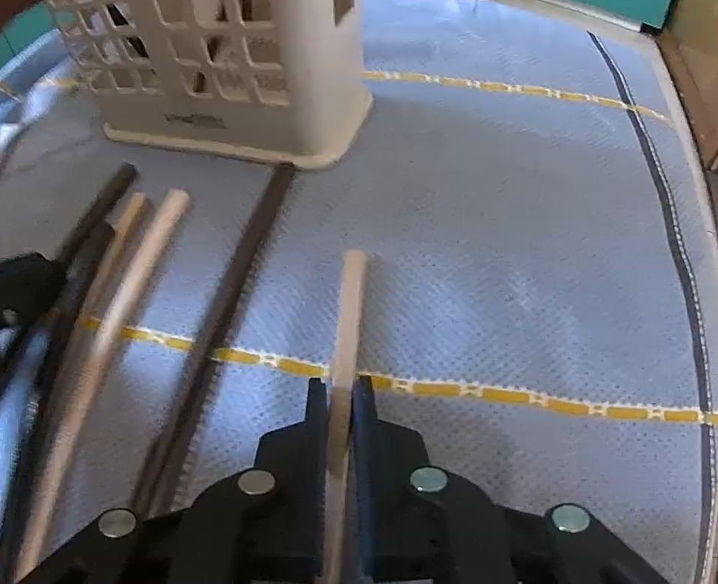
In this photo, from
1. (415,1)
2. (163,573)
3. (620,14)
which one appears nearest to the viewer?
(163,573)

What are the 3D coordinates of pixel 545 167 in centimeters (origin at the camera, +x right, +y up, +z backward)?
(7.8, 5.1, -17.5)

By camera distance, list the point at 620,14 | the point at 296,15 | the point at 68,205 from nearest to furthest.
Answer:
the point at 296,15 → the point at 68,205 → the point at 620,14

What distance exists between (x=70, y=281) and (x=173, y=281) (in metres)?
0.045

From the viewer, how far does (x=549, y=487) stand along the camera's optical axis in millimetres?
113

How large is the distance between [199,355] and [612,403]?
0.428 feet

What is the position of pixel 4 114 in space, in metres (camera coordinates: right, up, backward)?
(-0.237, 0.117, -0.222)

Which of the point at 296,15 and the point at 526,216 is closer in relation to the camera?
the point at 296,15

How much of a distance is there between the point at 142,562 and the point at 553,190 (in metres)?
0.178

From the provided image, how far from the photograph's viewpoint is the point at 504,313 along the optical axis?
0.467ft

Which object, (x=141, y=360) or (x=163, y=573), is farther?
(x=141, y=360)

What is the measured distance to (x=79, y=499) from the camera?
0.115 m

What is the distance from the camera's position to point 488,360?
0.134 metres

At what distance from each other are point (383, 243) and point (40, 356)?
0.135 metres

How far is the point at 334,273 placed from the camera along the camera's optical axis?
0.155 metres

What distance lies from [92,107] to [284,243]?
0.527ft

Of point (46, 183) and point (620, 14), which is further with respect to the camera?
point (620, 14)

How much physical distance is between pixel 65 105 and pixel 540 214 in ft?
0.856

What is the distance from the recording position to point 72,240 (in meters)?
0.164

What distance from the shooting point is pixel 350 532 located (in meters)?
0.111

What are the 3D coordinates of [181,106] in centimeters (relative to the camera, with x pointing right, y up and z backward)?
(-7.5, 7.9, -17.4)

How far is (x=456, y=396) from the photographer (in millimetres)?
130

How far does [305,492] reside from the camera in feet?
0.264
